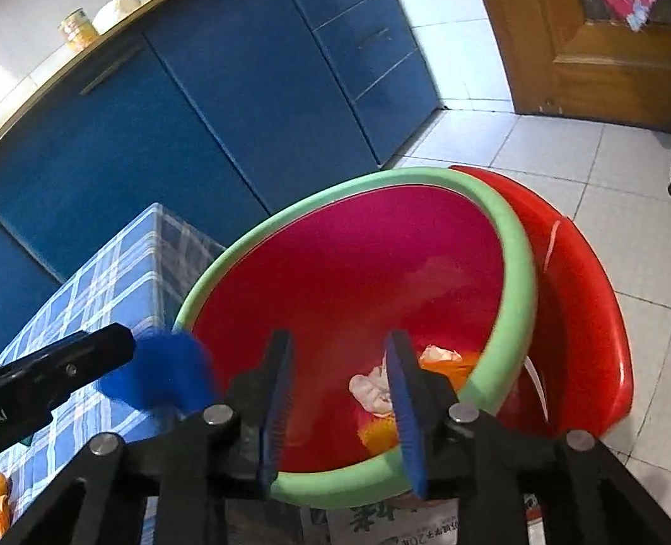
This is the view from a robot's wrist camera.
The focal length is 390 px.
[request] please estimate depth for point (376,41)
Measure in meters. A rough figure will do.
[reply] 1.01 meters
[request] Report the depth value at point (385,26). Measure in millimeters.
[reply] 1016 millimeters
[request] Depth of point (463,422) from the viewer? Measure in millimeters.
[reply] 77 millimeters
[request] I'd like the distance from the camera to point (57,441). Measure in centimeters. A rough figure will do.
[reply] 24 centimeters
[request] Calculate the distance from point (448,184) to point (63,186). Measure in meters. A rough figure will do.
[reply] 0.72 meters
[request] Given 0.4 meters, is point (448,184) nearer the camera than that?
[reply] Yes
